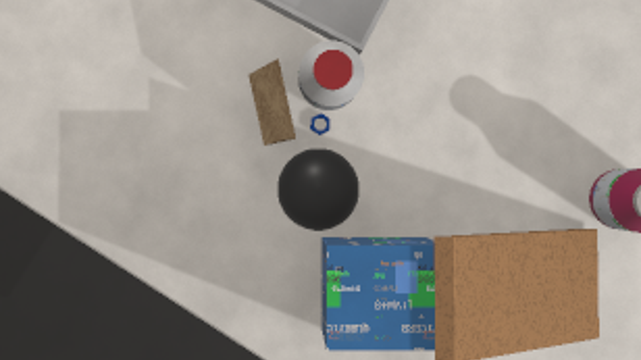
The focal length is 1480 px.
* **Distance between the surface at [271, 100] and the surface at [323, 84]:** 8 centimeters
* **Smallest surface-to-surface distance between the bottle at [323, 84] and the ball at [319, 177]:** 3 centimeters
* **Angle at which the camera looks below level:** 89°
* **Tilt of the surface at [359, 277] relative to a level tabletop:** 0°
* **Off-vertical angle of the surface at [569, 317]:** 39°
